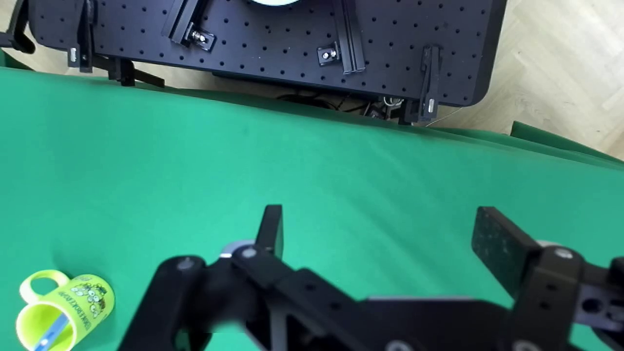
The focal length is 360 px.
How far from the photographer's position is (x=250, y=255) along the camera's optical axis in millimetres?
113

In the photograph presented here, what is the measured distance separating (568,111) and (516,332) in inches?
61.59

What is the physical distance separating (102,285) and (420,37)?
2.058ft

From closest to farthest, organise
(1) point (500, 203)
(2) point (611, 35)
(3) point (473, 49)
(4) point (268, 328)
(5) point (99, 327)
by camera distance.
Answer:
(4) point (268, 328) → (3) point (473, 49) → (1) point (500, 203) → (5) point (99, 327) → (2) point (611, 35)

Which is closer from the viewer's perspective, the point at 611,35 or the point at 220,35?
the point at 220,35

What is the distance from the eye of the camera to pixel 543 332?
0.244ft

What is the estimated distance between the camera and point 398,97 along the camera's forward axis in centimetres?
53.2

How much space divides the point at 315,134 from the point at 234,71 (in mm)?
152

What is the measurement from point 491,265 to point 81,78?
62.7 centimetres

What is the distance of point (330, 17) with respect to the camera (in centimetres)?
51.2

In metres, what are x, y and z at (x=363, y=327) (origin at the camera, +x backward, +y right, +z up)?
(-0.075, 0.010, -0.032)

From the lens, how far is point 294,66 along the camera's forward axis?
1.724 ft

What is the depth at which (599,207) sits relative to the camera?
545mm

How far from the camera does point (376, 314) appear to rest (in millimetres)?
87

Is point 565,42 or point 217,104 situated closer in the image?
point 217,104

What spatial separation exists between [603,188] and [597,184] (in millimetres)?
10

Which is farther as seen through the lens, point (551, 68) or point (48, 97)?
point (551, 68)

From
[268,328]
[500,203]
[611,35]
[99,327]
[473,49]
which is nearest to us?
[268,328]

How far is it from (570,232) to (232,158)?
53.3 centimetres

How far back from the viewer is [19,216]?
22.91 inches

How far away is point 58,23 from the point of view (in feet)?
1.738

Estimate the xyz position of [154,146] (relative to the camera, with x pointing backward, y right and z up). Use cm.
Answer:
(-55.7, -24.8, 4.9)

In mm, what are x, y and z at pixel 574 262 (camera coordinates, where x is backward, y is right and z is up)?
(-111, 81, -26)
